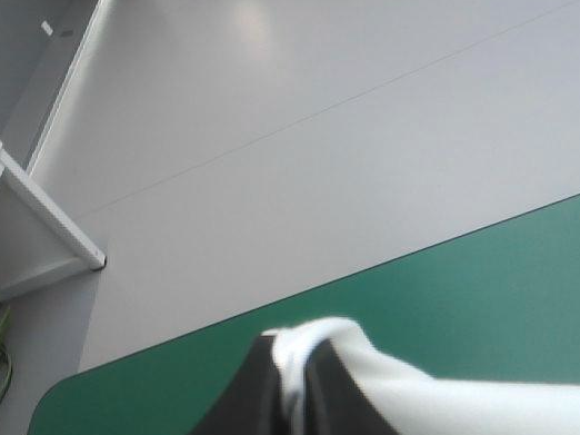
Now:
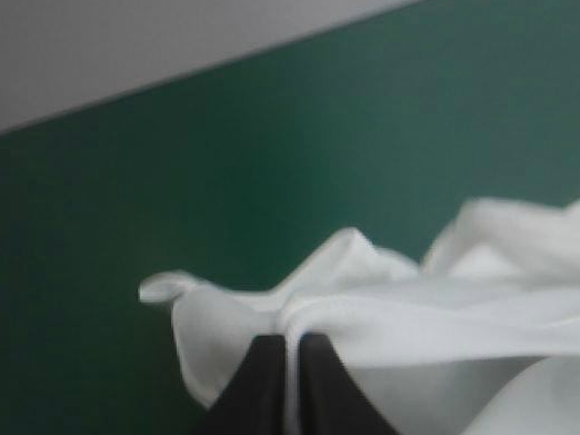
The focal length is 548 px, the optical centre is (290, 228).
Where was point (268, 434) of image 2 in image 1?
on the gripper
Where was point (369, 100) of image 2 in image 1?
[460, 315]
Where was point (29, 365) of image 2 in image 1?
out of view
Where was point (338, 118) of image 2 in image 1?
[427, 336]
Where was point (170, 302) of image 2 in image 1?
out of view
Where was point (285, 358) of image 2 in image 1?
on the gripper
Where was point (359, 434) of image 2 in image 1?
on the gripper
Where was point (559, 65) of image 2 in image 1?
out of view
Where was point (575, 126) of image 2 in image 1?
out of view
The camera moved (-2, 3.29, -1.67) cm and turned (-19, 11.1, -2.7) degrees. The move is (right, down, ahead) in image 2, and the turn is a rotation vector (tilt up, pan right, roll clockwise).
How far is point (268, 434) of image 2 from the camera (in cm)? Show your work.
In image 1: it moves with the camera, so can't triangulate
Depth by eye ≈ 8.0 cm
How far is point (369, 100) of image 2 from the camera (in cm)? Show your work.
In image 1: (460, 315)
Lens distortion: small
Corrected for the turn = (460, 315) rotated by (19, -11.1, 2.7) degrees = (348, 136)
Shift in y = 136 - 100 = 36 px
Pixels from centre = 136 - 228 = -92 px
Depth = (focal length × move down - pixels from centre × move ahead) / shift = (548 × 3.29 - (-92) × (-1.67)) / 36 = (1802.92 - 153.64) / 36 = 1649.28 / 36 = 45.8 cm
